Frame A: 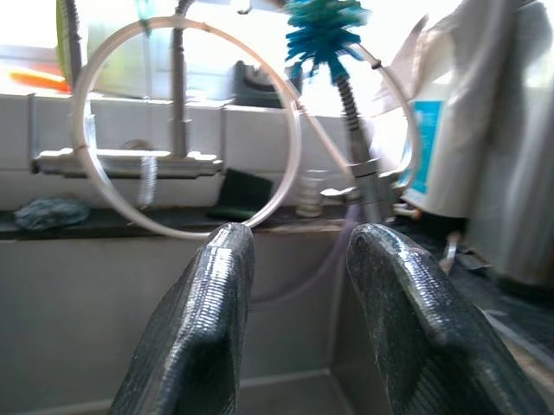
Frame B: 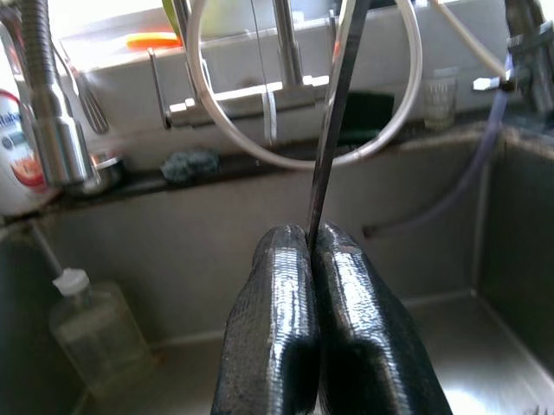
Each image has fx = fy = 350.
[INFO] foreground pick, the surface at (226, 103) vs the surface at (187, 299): the surface at (226, 103)
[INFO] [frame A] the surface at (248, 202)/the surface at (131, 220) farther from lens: the surface at (248, 202)
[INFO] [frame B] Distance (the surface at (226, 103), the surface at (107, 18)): 21.0cm
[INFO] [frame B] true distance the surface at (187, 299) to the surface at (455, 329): 33.9cm
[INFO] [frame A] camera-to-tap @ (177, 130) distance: 36.5cm
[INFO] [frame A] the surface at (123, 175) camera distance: 36.0cm
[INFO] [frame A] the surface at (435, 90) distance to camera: 36.5cm
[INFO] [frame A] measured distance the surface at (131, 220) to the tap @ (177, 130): 10.6cm
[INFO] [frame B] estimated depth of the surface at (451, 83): 37.1cm
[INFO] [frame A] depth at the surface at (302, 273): 43.5cm
